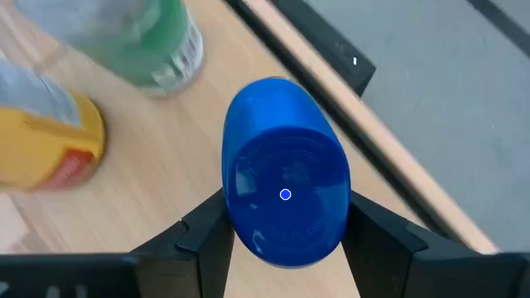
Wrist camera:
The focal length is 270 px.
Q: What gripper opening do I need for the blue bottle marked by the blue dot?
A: 37 millimeters
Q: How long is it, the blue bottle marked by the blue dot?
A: 64 millimeters
